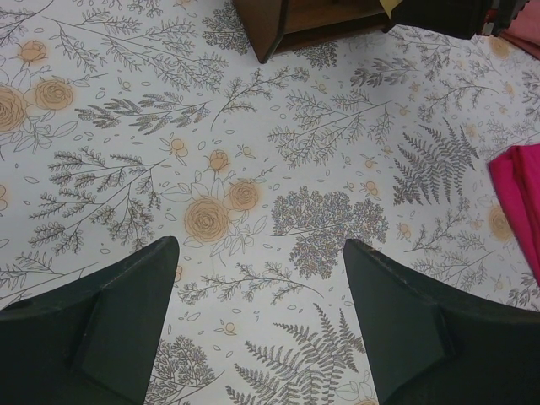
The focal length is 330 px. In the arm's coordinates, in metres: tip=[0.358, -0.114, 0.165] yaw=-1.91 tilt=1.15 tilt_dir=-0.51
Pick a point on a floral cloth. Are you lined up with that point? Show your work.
Floral cloth: at (278, 169)
Going straight down, the gripper lands at: (203, 265)
Gap right in the picture ~ 0.067 m
Gap up in the picture ~ 0.093 m
Picture right, in the arm's axes = (cos(yaw), sin(yaw)) = (cos(-1.91), sin(-1.91)) = (-0.333, -0.943)
Picture up, in the arm's axes = (-sin(yaw), cos(yaw)) = (0.943, -0.333)
Move = gap right * picture right + gap up * picture up = 0.067 * (-0.333, -0.943) + 0.093 * (0.943, -0.333) = (0.065, -0.094) m
Target = tip + move = (0.358, -0.114) + (0.065, -0.094) = (0.423, -0.208) m
Distance to move = sqrt(0.065**2 + (-0.094)**2) = 0.114 m
Lined up (within 0.02 m)? 0.114 >= 0.02, so no
